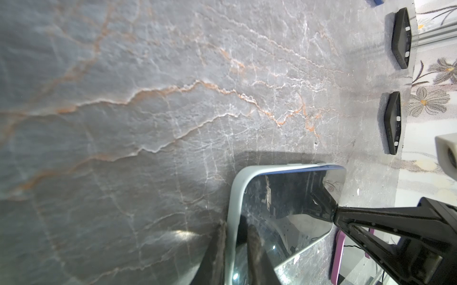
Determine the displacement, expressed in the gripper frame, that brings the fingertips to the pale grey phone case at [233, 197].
right by 0.1 cm, up by 1.7 cm, forward by 0.9 cm
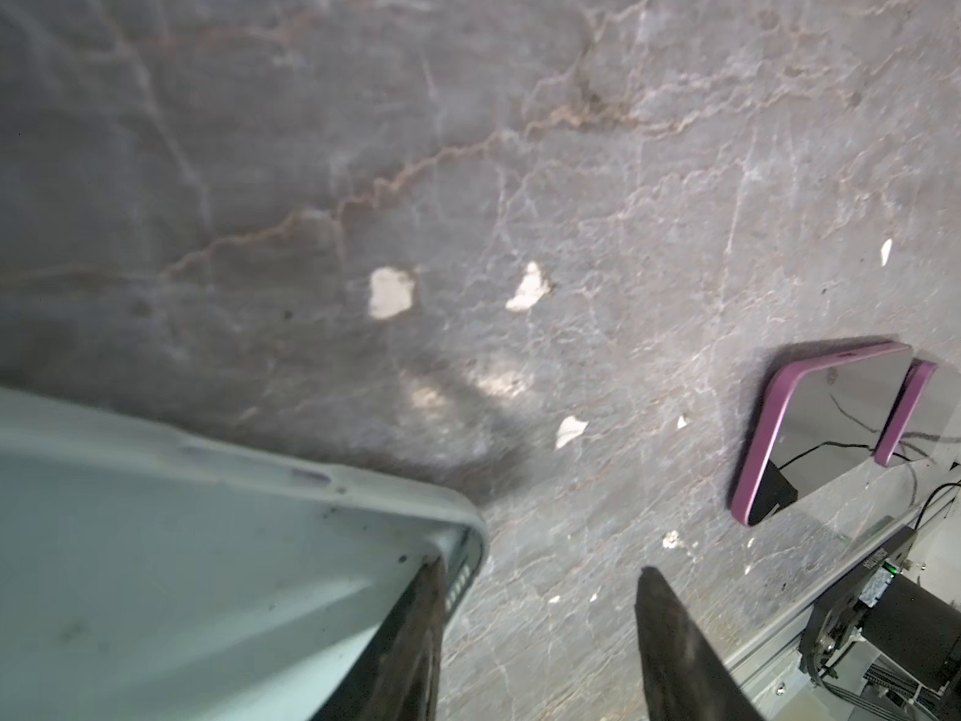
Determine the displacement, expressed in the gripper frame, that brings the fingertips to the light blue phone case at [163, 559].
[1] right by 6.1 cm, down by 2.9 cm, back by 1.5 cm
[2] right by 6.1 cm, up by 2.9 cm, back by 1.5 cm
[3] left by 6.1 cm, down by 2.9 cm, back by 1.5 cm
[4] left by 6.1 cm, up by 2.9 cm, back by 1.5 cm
4
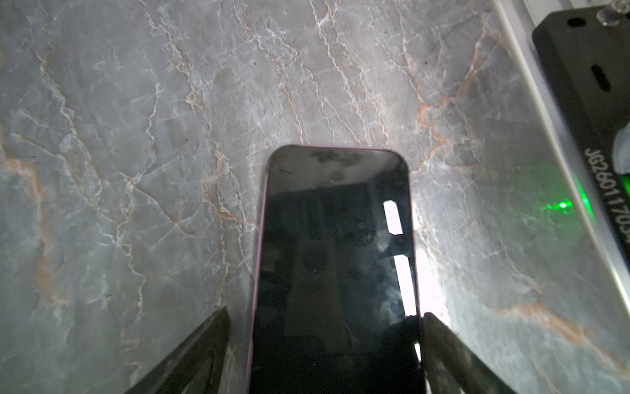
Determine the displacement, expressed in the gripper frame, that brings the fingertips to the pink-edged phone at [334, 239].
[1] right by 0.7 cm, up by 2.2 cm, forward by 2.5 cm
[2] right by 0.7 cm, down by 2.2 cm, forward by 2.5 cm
1
